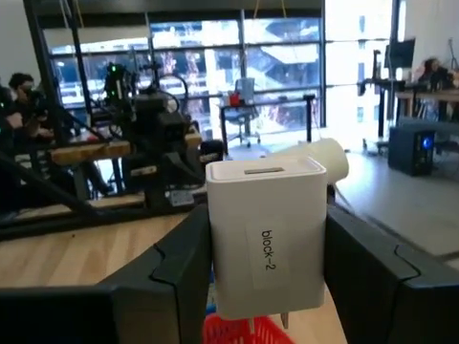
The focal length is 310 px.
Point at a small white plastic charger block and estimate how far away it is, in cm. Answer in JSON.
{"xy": [266, 191], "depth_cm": 9.1}
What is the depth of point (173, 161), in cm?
51.5
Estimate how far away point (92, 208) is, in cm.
68.9
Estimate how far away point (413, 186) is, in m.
2.942
